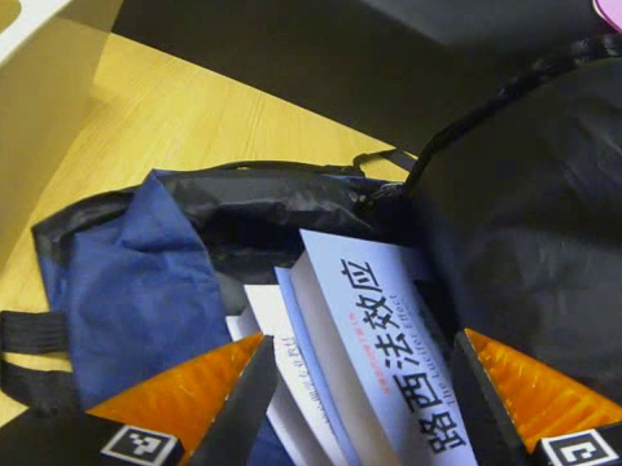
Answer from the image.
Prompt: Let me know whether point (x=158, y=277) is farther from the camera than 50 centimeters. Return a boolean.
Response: false

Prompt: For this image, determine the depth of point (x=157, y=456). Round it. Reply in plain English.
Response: Depth: 7 centimeters.

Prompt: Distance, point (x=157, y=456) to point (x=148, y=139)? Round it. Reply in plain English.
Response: 33 centimeters

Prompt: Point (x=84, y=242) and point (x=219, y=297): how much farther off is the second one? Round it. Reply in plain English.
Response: It's 3 centimeters farther away.

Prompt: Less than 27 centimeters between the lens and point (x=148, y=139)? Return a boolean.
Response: false

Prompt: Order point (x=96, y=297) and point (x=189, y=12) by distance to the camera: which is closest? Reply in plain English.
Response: It looks like point (x=96, y=297) is nearer.

